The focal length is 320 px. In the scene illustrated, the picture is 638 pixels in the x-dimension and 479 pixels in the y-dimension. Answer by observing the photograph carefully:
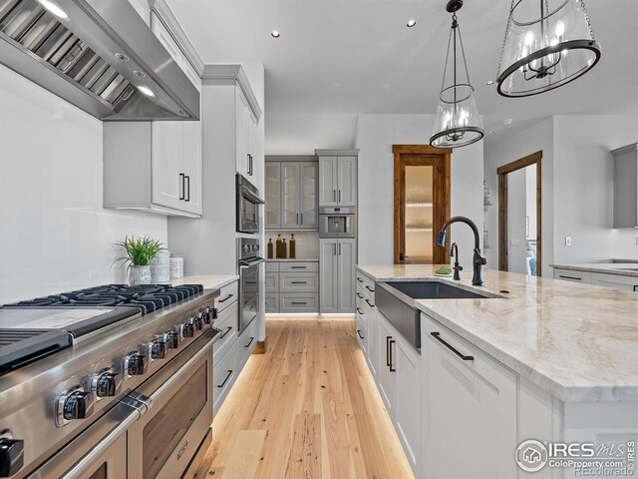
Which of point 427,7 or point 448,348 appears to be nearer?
point 448,348

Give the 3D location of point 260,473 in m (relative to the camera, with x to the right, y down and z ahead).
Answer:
(-0.29, 1.15, 1.58)

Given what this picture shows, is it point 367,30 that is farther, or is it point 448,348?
point 367,30

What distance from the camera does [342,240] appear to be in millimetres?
4895

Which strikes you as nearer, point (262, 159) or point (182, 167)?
point (182, 167)

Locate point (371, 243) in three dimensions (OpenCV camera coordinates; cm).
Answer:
(75, 6, 463)

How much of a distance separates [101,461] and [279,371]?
2.17 metres

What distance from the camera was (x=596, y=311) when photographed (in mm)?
1106

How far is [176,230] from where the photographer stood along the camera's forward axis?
2.46 meters

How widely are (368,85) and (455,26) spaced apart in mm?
1259

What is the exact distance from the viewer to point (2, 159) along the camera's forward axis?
47.8 inches

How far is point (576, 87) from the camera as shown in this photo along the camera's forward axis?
3785mm

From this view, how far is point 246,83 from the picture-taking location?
2.71 meters

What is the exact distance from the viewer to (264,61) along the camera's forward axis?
3.28 m

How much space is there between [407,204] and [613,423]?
167 inches

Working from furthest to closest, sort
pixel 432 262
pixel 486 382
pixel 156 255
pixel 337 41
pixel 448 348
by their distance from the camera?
pixel 432 262
pixel 337 41
pixel 156 255
pixel 448 348
pixel 486 382

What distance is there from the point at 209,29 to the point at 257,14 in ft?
1.59

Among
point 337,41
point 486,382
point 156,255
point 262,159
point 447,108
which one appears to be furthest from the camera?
point 262,159

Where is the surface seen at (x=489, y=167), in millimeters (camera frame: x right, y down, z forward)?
(3237, -1368, 6090)

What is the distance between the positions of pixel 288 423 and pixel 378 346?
0.76 meters

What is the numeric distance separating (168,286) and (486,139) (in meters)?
5.90

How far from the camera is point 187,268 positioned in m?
2.43

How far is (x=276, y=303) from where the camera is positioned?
16.4 ft
